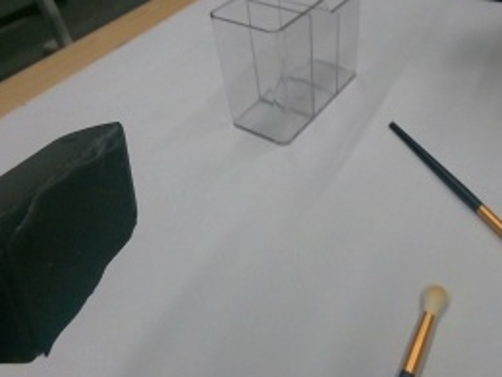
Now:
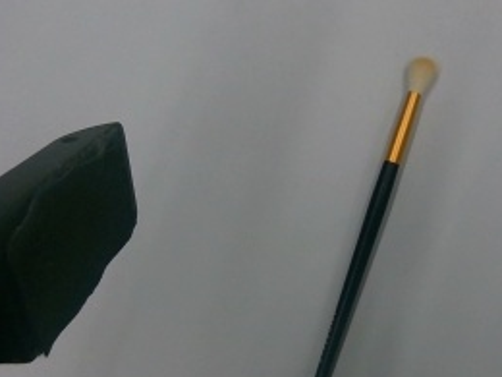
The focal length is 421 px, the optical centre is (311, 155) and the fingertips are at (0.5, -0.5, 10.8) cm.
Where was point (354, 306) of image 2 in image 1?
out of view
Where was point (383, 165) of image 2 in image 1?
[400, 373]
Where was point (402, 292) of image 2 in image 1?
out of view
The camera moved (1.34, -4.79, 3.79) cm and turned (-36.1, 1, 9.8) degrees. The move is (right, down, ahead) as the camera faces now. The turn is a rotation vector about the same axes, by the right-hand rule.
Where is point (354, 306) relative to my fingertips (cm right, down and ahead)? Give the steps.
In image 1: out of view, so can't triangulate
Estimated depth ≈ 19.1 cm
Right of the camera = (x - centre x) × depth / focal length = (354 - 311) × 19.1 / 421 = 2.0 cm
Down from the camera = (y - centre y) × depth / focal length = (306 - 155) × 19.1 / 421 = 6.9 cm
From the fingertips = (right, down, depth) - fingertips = (2.0, 6.9, 19.1) - (0.5, -0.5, 10.8) = (1.5, 7.4, 8.3) cm
Would the fingertips close on that exact spot? no
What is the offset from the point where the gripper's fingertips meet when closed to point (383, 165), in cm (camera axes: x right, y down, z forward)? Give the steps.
In image 1: (400, 373)
Lens distortion: small
Corrected for the turn = (400, 373) rotated by (36.1, -1, -9.8) degrees = (395, 76)
Shift in y = 76 - 165 = -89 px
Pixels from centre = 76 - 155 = -79 px
Depth = (focal length × move down - pixels from centre × move ahead) / shift = (421 × (-4.79) - (-79) × 3.79) / (-89) = (-2016.59 - (-299.41)) / (-89) = -1717.18 / (-89) = 19.3 cm
Right of the camera = (x - centre x) × depth / focal length = (383 - 311) × 19.3 / 421 = 3.3 cm
Down from the camera = (y - centre y) × depth / focal length = (165 - 155) × 19.3 / 421 = 0.5 cm
From the fingertips = (right, down, depth) - fingertips = (3.3, 0.5, 19.3) - (0.5, -0.5, 10.8) = (2.8, 1.0, 8.5) cm
Would the fingertips close on that exact spot? no
